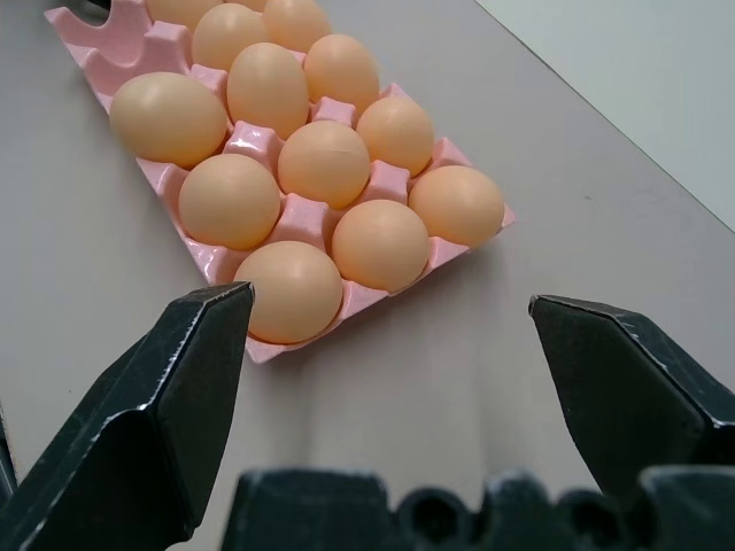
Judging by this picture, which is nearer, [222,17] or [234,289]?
[234,289]

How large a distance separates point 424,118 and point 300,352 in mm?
122

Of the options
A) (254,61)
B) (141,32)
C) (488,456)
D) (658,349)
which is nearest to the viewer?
(658,349)

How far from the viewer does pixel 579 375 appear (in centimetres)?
8.4

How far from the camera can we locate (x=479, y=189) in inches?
7.75

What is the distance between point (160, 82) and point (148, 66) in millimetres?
59

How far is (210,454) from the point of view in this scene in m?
0.071

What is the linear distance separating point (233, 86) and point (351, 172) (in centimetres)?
7.5

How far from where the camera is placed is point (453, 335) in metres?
0.197

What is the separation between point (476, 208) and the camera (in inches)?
7.65

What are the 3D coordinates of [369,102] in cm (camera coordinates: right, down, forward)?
(0.4, -8.9, 23.3)

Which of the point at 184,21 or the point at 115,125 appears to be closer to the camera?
the point at 115,125

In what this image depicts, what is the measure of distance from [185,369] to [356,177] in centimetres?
14.2

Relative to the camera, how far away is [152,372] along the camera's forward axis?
6.0cm

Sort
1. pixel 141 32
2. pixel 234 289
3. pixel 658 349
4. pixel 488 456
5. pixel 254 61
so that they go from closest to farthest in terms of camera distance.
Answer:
1. pixel 658 349
2. pixel 234 289
3. pixel 488 456
4. pixel 254 61
5. pixel 141 32

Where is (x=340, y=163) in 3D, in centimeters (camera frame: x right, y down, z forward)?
(-0.9, -4.6, 18.9)

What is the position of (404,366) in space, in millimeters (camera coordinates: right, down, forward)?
(17, 38, 186)

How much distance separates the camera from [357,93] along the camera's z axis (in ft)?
0.749

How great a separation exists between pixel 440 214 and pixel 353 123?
0.216 feet

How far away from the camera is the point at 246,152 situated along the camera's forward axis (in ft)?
0.645

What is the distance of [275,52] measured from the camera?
0.211 m

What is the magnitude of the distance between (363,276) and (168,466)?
122 mm

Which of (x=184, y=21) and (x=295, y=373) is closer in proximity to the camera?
(x=295, y=373)
